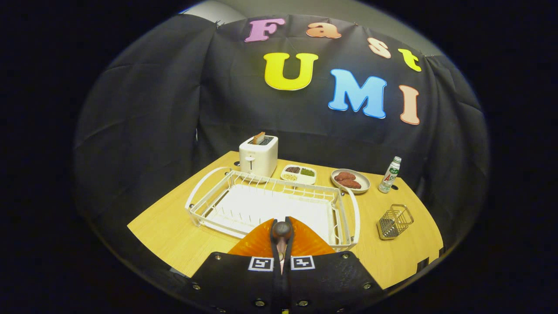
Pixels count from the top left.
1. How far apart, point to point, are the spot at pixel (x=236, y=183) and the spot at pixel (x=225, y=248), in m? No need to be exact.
Approx. 0.31 m.
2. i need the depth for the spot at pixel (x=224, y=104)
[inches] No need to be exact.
Approx. 31 in.
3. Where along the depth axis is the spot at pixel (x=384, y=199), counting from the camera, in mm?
Approx. 509 mm.
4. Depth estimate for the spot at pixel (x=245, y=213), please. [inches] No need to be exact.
Approx. 15 in.
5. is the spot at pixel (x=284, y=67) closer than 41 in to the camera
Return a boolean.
True
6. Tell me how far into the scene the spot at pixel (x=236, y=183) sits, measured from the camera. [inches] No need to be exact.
Approx. 21 in.
